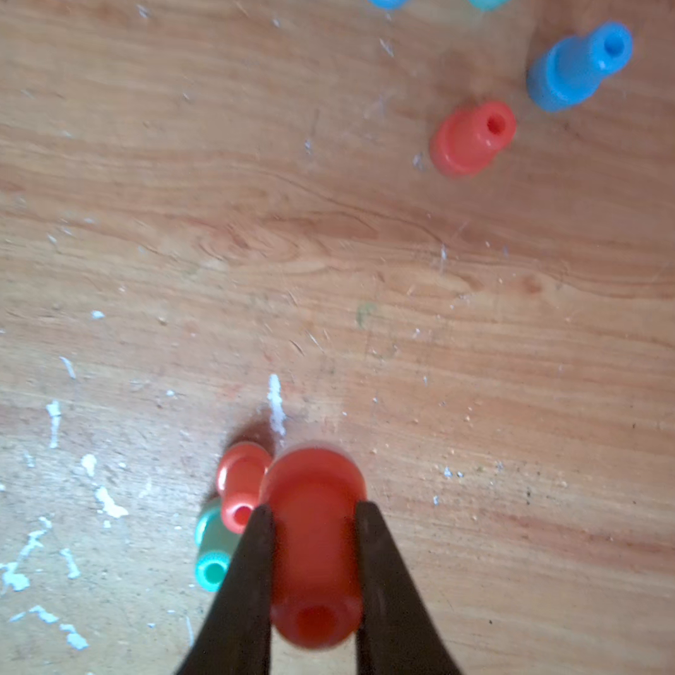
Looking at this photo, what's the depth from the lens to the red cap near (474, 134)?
Approximately 164 mm.

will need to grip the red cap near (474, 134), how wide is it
25 mm, roughly.

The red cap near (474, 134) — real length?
Maybe 36 mm.

